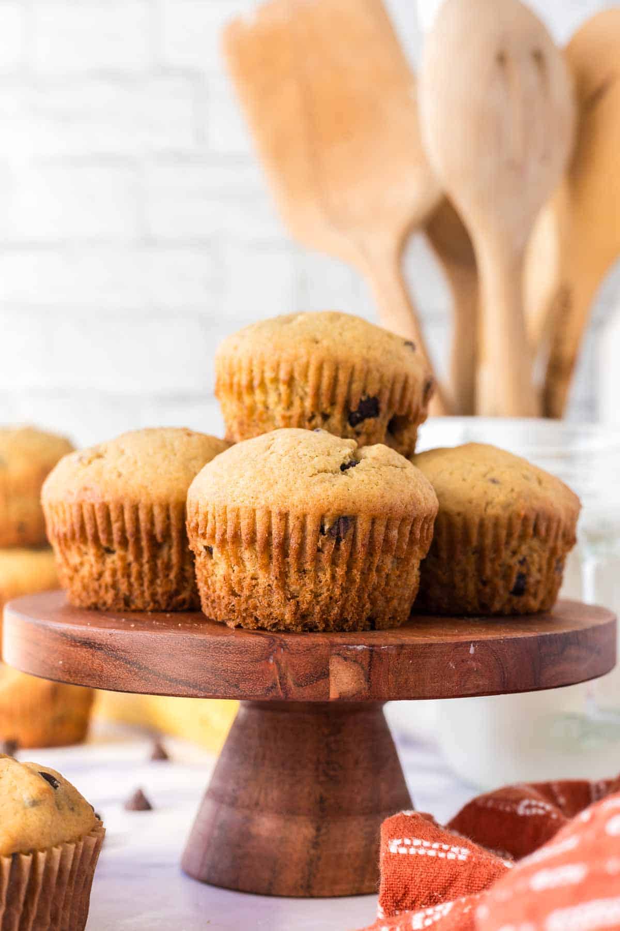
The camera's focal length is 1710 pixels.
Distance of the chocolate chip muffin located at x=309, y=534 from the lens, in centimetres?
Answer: It's 49.9 cm away.
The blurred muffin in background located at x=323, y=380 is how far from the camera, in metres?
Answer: About 0.536 m from the camera.
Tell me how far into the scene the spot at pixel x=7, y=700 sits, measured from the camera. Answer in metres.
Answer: Close to 0.694 m.
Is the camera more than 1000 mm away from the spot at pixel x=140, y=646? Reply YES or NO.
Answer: NO
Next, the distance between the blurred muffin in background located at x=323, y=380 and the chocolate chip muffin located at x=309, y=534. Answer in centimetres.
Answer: I get 6.0 cm.
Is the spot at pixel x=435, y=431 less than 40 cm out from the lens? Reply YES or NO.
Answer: NO
